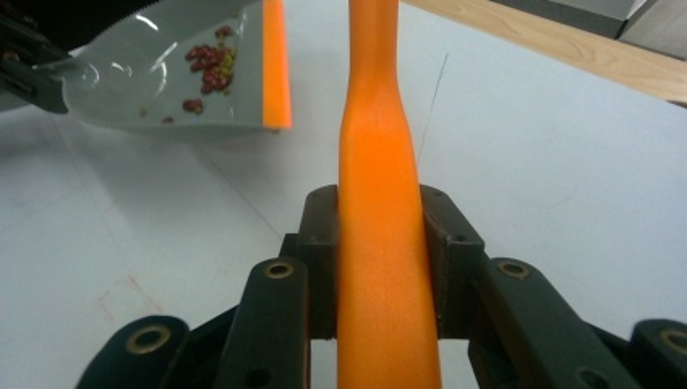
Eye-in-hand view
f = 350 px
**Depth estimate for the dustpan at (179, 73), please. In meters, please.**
approx. 0.286 meters

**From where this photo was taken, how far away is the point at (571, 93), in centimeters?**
approx. 29.8 centimeters

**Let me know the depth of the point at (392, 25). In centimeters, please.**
approx. 11.3 centimeters

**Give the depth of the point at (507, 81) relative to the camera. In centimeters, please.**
approx. 31.5 centimeters

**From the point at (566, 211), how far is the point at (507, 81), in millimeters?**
approx. 140 millimeters

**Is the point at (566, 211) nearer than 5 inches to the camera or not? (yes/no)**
no

